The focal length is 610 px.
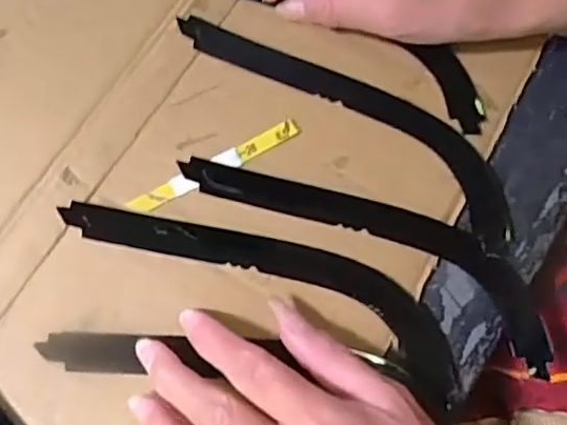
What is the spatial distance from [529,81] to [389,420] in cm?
21.4

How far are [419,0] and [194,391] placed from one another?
0.706 feet

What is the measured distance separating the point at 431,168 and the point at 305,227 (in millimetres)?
77

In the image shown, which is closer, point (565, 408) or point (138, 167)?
point (138, 167)

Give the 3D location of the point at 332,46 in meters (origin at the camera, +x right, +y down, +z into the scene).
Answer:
(0.028, -0.094, 0.343)

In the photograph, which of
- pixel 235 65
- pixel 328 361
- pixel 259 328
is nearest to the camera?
pixel 328 361

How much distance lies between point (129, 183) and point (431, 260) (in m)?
0.16

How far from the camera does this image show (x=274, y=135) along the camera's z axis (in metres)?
0.32

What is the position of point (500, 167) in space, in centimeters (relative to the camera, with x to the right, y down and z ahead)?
(11.7, -2.5, 34.7)

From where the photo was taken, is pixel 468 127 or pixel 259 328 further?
pixel 468 127

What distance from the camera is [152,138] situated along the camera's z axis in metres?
0.32

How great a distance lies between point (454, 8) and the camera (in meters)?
0.31

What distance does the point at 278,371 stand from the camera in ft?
0.83

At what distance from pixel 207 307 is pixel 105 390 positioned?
6.1 cm

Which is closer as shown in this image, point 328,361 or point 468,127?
point 328,361

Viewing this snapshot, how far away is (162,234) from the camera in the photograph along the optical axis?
0.30 meters

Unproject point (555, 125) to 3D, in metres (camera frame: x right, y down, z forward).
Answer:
(0.152, -0.050, 0.359)

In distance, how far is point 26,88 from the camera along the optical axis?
0.32 meters

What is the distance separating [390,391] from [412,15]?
18.2 centimetres

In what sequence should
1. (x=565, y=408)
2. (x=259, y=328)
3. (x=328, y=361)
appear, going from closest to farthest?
(x=328, y=361) < (x=259, y=328) < (x=565, y=408)

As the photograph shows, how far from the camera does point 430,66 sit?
13.72 inches

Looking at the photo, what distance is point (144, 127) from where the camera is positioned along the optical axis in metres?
0.32

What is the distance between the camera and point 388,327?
30.8 cm
